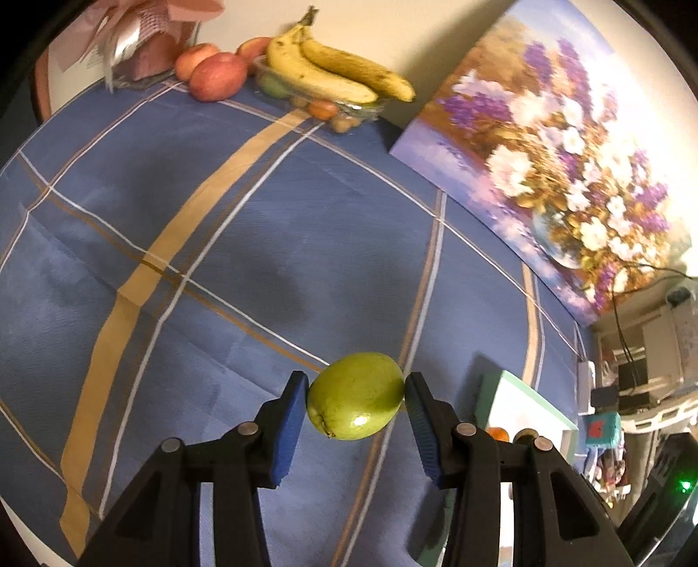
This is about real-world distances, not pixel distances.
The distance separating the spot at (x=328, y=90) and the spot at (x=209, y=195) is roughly 0.196 meters.
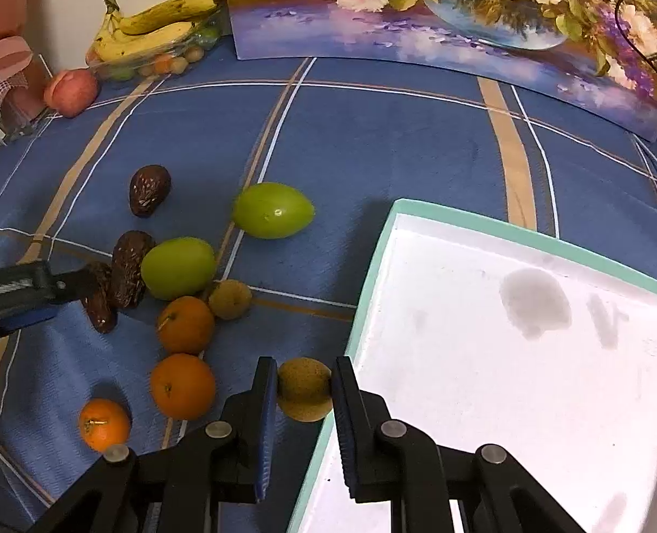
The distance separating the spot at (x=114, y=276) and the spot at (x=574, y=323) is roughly 0.324 meters.
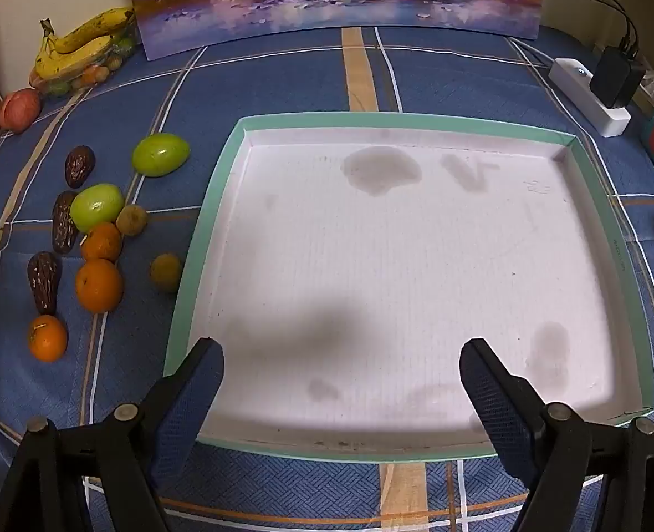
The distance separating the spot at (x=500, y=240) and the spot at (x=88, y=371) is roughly 0.309 meters.
